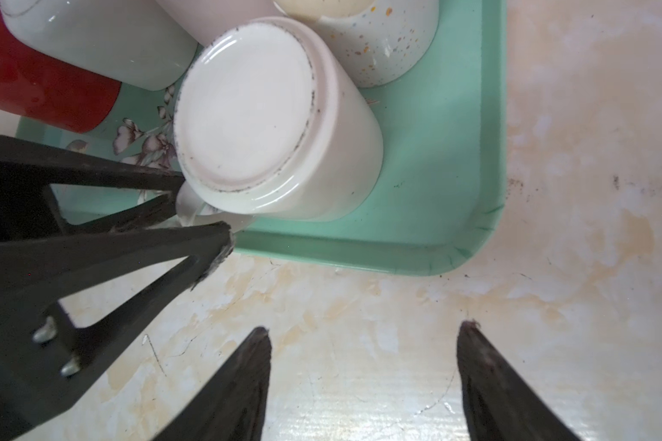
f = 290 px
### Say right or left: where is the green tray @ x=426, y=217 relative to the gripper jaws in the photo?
Right

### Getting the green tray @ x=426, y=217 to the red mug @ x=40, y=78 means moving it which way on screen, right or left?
Left

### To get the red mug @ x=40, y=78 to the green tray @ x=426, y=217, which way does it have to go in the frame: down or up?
Down

